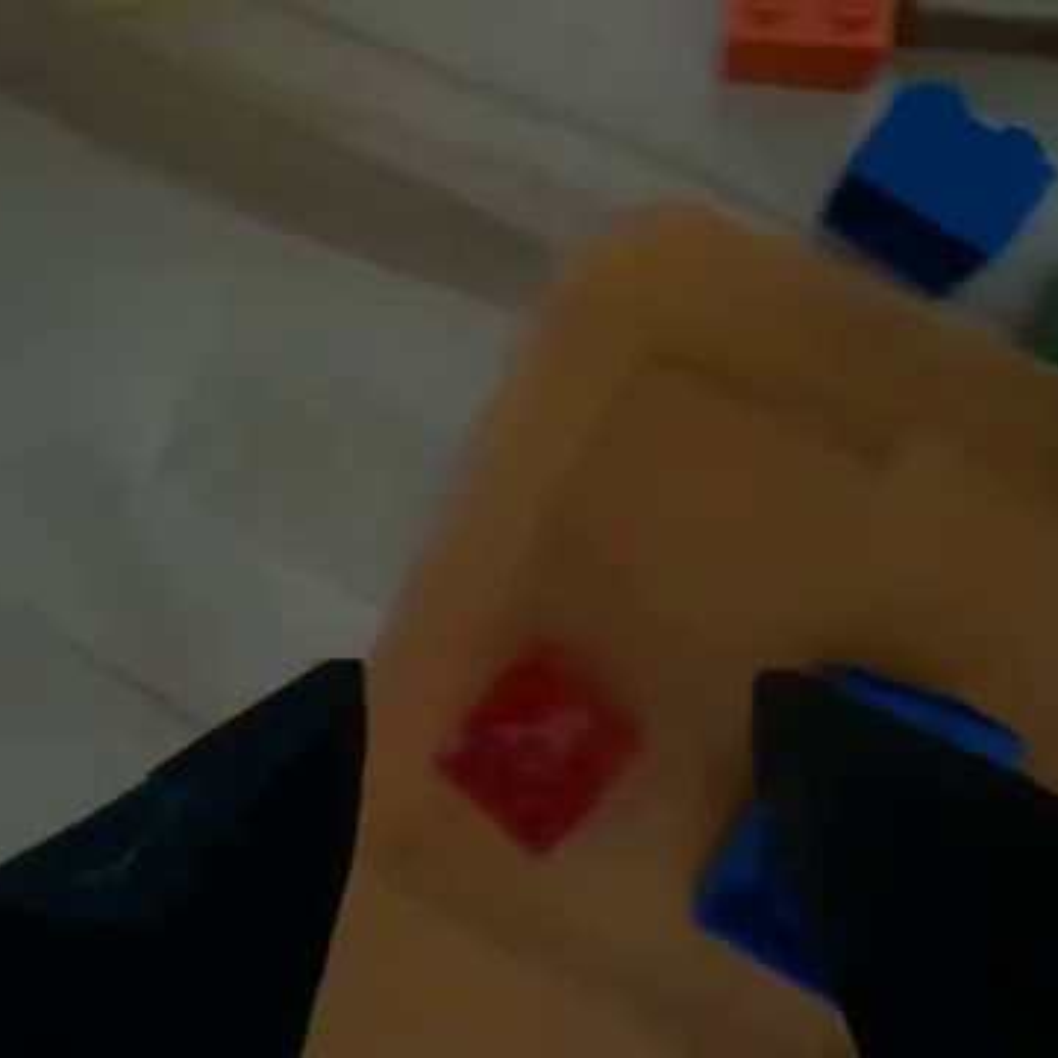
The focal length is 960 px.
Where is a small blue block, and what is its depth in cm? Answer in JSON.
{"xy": [950, 177], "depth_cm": 17.6}
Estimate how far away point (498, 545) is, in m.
0.221
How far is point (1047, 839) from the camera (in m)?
0.066
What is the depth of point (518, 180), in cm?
22.0
